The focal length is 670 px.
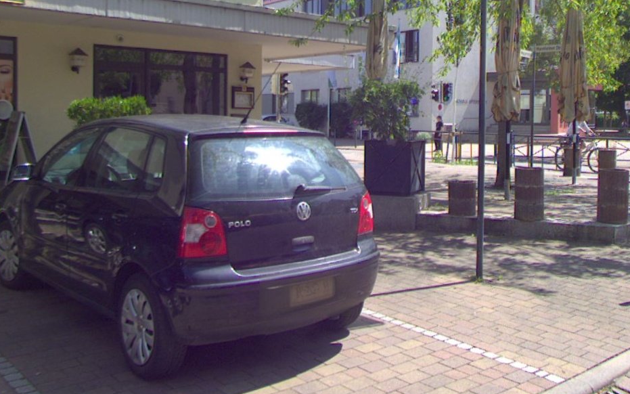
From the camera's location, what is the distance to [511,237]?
7.94 metres

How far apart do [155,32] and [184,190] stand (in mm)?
9826

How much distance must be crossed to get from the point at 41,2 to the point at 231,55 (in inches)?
196

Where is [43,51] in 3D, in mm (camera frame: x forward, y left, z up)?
(11827, 4808, 2476)

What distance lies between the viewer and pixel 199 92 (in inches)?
642

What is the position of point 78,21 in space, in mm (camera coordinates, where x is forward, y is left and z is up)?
(11538, 4107, 2934)

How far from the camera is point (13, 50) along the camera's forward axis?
38.0ft

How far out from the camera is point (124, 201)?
416 centimetres

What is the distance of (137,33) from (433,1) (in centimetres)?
606

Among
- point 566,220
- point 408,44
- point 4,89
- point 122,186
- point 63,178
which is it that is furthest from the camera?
point 408,44

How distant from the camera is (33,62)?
11746 mm

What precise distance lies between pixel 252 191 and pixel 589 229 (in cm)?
522

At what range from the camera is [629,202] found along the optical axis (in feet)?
31.8

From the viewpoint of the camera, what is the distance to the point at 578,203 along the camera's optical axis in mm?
9529

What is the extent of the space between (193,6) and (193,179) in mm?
8217

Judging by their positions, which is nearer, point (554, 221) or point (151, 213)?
point (151, 213)

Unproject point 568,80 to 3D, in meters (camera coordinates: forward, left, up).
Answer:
(12.61, -4.84, 2.14)

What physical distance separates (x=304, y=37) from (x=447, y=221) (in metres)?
5.69

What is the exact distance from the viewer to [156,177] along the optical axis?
4.05m

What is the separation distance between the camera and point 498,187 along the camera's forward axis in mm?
11800

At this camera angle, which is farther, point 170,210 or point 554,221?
point 554,221

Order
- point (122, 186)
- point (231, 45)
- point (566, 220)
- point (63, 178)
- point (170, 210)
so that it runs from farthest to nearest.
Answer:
point (231, 45) → point (566, 220) → point (63, 178) → point (122, 186) → point (170, 210)

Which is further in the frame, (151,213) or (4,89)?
(4,89)
